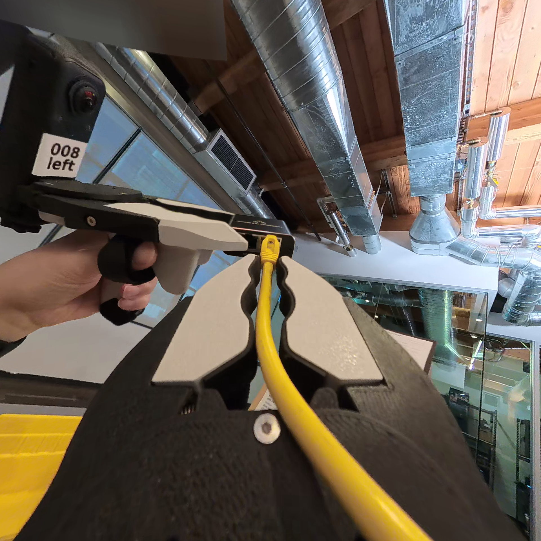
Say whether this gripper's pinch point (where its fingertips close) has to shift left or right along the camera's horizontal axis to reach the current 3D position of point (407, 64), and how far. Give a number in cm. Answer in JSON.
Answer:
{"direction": "right", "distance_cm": 81.0}

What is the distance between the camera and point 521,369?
3436 mm

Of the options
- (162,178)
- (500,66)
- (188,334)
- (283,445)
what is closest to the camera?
(283,445)

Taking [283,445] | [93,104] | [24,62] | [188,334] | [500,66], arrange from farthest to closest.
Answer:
[500,66] > [93,104] > [24,62] > [188,334] > [283,445]

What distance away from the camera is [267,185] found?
128.04 inches

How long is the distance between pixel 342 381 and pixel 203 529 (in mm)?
43

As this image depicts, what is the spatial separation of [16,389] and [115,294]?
2774 millimetres

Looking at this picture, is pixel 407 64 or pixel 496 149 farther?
pixel 496 149

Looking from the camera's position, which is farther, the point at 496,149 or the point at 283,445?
the point at 496,149

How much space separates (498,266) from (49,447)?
319.4cm

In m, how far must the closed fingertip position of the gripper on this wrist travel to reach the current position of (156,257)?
0.081

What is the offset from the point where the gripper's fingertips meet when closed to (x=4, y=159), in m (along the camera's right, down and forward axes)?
(-0.170, -0.065, 0.001)

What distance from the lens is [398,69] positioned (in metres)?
1.377

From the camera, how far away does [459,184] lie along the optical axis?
246.2 cm

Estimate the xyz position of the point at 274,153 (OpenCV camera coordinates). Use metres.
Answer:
(0.052, -1.598, 3.106)

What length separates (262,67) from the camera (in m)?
1.950

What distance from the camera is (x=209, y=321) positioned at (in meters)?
0.083

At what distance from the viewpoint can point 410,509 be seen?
40 mm

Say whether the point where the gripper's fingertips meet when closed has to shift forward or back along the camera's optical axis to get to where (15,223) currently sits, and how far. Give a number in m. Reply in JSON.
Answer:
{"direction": "forward", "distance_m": 0.024}

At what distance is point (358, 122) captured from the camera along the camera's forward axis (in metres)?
2.343

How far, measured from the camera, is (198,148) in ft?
7.999

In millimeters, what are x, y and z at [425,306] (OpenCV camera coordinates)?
(2752, 639, 4034)

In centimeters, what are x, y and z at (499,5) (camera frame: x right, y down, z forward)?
(142.4, -165.0, 141.3)

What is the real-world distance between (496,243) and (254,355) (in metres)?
3.409

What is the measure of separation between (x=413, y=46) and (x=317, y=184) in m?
2.047

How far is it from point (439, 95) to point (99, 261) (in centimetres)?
203.2

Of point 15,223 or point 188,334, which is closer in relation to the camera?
point 188,334
